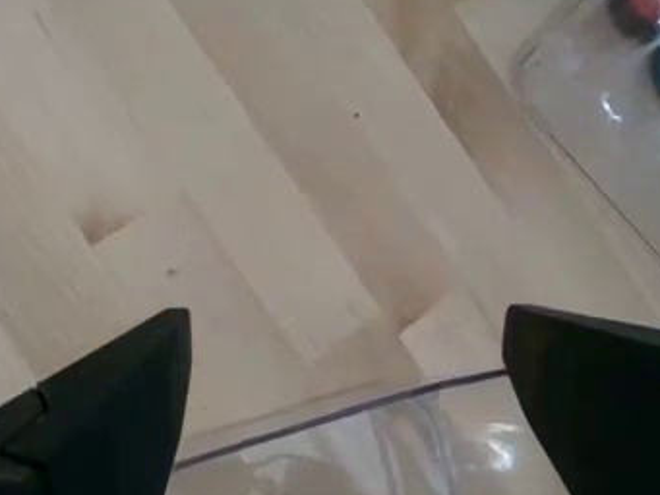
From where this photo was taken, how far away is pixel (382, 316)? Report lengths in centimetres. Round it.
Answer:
31 centimetres
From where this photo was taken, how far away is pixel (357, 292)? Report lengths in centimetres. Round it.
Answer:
31 centimetres
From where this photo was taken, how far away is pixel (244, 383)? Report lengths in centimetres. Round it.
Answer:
28 centimetres
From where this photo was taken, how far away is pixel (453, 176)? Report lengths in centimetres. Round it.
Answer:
34 centimetres
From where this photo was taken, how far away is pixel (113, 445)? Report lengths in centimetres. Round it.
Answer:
7 centimetres
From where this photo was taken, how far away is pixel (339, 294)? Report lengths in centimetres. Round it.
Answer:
30 centimetres
